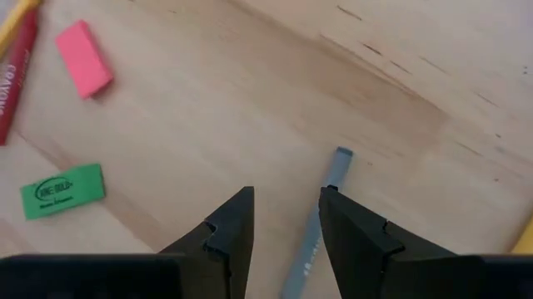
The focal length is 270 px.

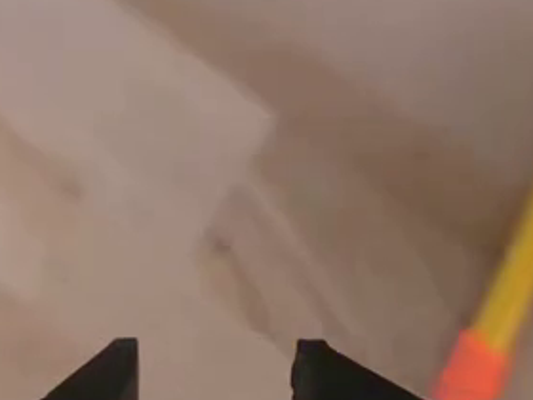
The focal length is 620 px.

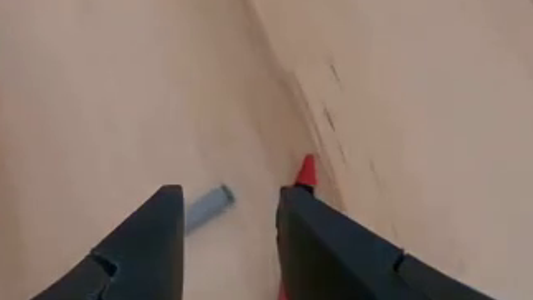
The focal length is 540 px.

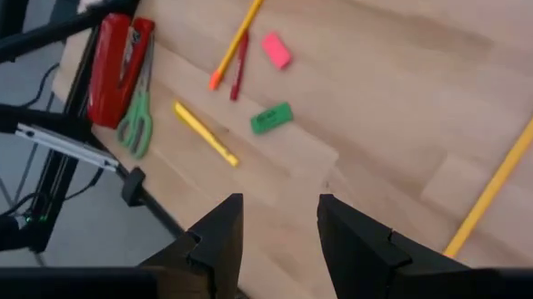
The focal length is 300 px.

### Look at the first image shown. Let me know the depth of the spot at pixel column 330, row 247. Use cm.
~9.2 cm

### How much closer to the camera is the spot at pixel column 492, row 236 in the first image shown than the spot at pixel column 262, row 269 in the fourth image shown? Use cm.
21.3 cm

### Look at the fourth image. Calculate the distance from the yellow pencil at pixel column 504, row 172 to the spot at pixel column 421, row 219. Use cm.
~7.0 cm

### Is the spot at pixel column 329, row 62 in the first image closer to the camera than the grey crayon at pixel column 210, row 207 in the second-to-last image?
yes

